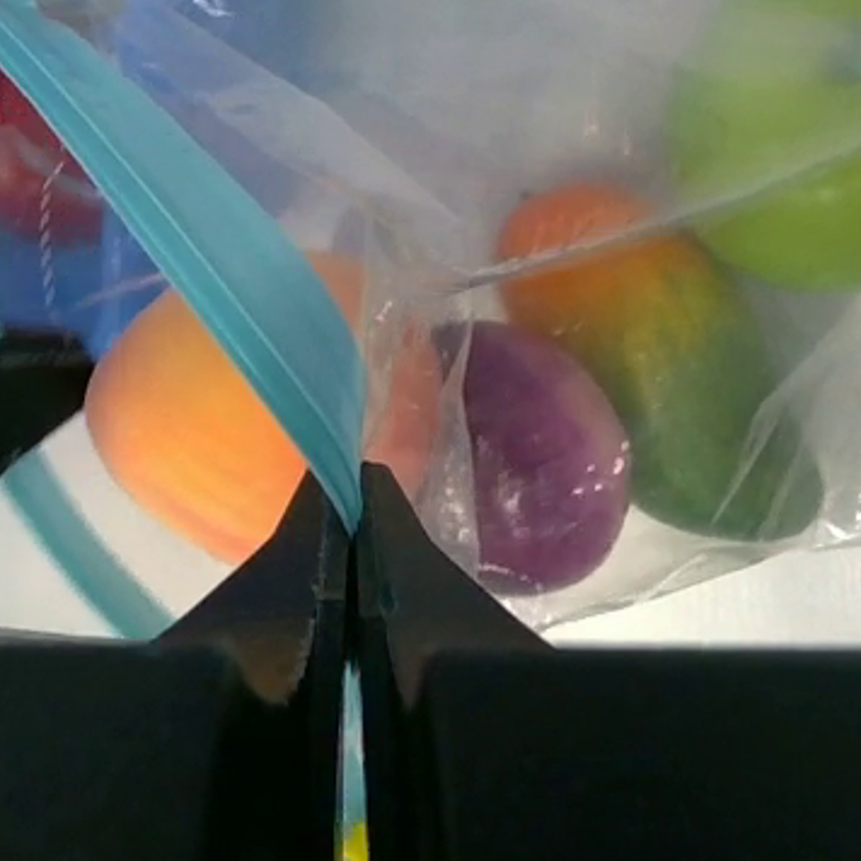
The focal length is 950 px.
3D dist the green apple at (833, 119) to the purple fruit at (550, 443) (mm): 117
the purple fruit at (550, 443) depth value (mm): 241
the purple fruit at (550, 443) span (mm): 67
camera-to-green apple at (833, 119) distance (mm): 252
